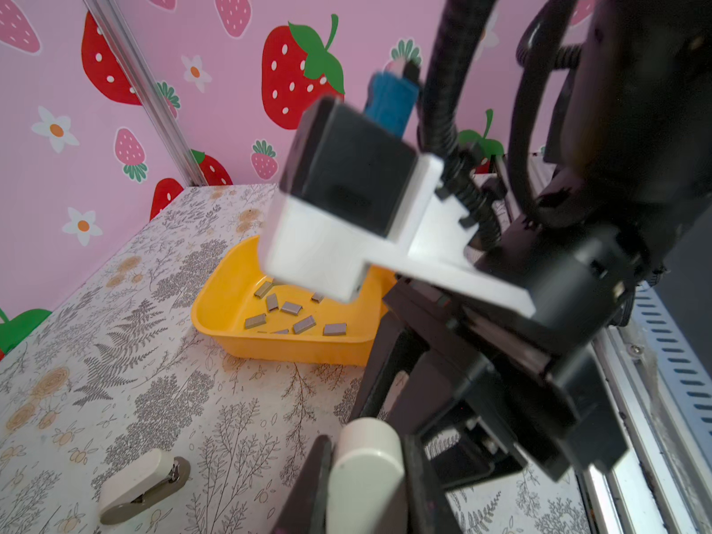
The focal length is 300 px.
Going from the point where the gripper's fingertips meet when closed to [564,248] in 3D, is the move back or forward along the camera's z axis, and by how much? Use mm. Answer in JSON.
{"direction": "forward", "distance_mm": 24}

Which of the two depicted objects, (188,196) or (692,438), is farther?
(188,196)

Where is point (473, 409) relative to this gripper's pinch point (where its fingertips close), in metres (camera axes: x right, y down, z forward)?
(0.038, -0.008, 0.010)

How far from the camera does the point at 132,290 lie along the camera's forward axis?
498 mm

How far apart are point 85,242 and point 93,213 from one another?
54 mm

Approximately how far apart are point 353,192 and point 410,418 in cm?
8.0

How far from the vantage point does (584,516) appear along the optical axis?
0.716 ft

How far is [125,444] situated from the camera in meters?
0.316

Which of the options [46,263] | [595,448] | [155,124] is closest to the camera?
[595,448]

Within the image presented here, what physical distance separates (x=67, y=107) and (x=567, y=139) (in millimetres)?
754

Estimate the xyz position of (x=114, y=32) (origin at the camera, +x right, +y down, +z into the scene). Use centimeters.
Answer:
(-45.4, -41.4, 60.4)

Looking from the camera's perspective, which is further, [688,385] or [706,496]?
[688,385]

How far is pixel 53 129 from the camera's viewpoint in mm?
529

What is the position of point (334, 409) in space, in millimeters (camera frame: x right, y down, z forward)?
(-22, 138, 304)

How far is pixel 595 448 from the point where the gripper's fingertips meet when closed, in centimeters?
8.0

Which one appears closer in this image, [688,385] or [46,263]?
[688,385]

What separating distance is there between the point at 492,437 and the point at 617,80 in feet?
0.406

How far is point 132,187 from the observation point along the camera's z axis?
65.5cm

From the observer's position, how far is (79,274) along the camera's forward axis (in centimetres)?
55.9

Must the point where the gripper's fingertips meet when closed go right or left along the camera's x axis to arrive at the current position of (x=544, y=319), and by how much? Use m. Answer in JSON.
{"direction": "right", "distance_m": 0.069}

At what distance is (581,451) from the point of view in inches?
3.78

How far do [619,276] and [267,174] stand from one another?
0.755 metres

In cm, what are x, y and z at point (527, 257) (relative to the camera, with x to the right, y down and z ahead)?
(7.1, -0.3, 12.1)

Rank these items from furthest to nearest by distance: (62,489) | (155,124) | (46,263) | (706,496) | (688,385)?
(155,124)
(46,263)
(62,489)
(688,385)
(706,496)

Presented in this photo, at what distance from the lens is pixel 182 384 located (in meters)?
0.357

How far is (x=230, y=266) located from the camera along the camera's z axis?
407 mm

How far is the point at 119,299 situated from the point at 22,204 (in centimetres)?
19.8
